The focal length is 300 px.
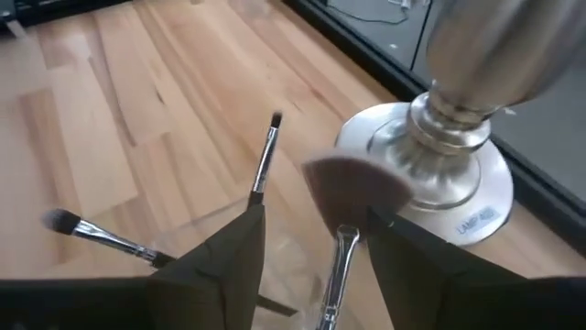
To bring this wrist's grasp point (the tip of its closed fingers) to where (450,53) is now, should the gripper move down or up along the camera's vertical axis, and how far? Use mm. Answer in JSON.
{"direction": "up", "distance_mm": 68}

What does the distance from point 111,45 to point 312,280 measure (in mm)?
343

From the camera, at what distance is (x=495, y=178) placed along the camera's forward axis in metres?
0.200

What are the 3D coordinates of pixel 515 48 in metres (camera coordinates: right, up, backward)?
(0.086, 0.045, -0.113)

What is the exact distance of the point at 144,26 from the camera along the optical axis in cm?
36.5

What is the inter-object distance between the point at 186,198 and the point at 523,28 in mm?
221

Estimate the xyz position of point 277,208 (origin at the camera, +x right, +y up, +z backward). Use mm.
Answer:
(-10, -32, -228)

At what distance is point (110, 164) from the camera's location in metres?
0.250

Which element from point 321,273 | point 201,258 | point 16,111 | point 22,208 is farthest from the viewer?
point 16,111

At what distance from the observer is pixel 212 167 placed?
0.249 metres

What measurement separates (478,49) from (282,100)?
0.195 m

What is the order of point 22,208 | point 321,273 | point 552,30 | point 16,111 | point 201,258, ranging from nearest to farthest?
point 201,258 → point 552,30 → point 321,273 → point 22,208 → point 16,111

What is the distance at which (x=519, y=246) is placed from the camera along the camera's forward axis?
0.696 feet

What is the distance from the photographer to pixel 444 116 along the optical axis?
158 mm

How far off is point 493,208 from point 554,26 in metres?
0.119

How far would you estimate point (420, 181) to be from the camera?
0.602ft

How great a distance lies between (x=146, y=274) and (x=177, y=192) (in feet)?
0.208

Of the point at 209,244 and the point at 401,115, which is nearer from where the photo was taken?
the point at 209,244

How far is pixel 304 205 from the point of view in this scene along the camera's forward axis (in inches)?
9.05

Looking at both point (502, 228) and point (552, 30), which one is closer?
point (552, 30)

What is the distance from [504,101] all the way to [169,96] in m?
0.274

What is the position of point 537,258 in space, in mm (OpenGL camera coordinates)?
(174, -64, -208)

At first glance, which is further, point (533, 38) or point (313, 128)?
point (313, 128)

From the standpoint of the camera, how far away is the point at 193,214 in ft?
0.738

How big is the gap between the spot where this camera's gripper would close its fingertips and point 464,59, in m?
0.091

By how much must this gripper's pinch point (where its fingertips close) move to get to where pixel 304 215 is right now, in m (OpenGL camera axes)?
(0.000, -0.018, -0.116)

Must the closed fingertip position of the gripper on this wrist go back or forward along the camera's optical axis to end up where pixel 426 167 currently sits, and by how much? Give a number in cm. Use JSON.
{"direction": "forward", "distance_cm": 7.0}
